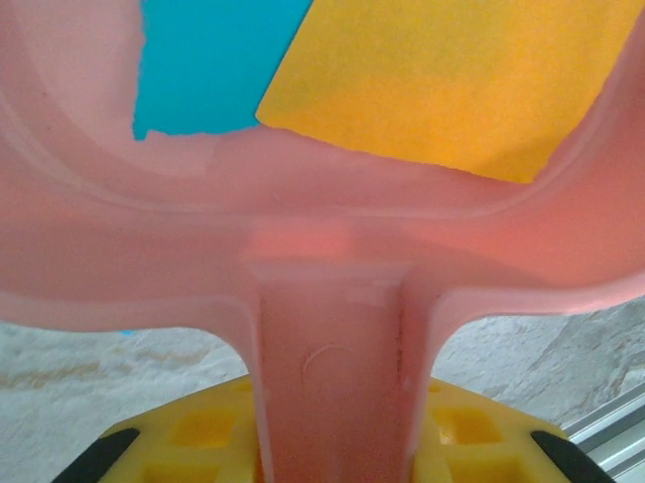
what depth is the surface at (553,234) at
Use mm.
Around 74 mm.
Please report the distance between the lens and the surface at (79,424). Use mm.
Around 205 mm.
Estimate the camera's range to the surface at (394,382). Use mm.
Around 62 mm.
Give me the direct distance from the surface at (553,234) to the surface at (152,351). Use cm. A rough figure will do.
Around 19 cm.
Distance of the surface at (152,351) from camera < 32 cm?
Yes.
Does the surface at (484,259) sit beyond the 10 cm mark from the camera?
No.
